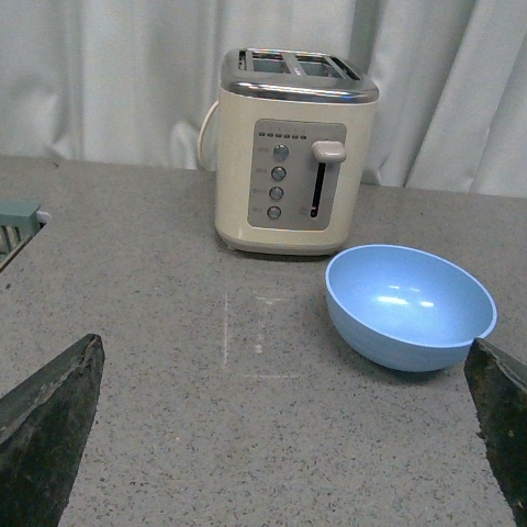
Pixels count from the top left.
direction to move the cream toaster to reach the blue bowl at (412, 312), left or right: right
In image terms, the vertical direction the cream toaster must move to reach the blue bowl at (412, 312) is down.
